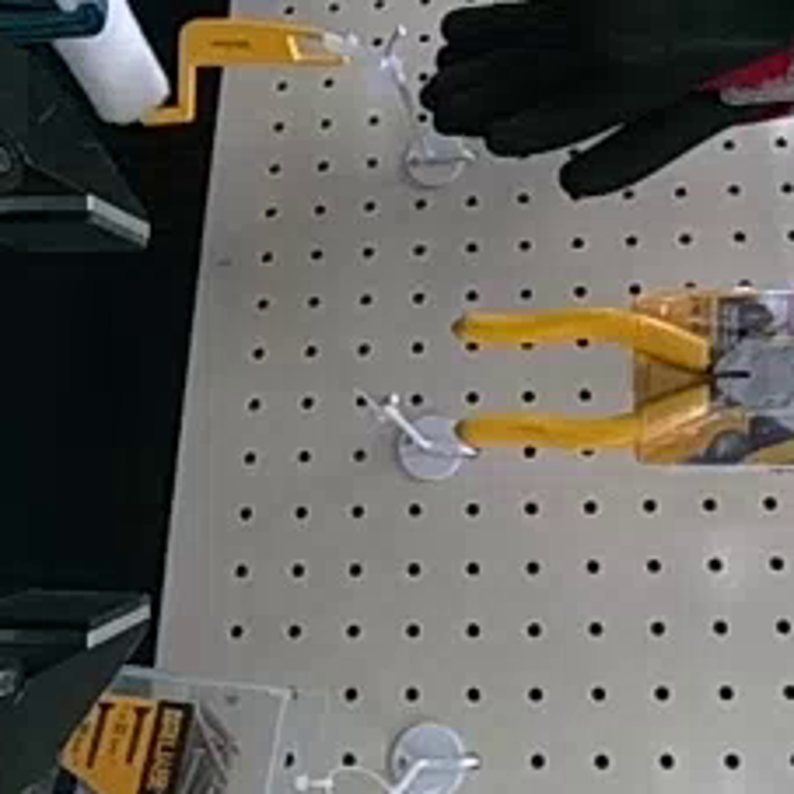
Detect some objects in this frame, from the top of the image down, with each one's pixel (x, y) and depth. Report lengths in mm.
- yellow handled tool: [225, 40], 383 mm
- white cylinder: [117, 71], 388 mm
- white pegboard hook: [431, 159], 436 mm
- white pegboard hook: [431, 449], 387 mm

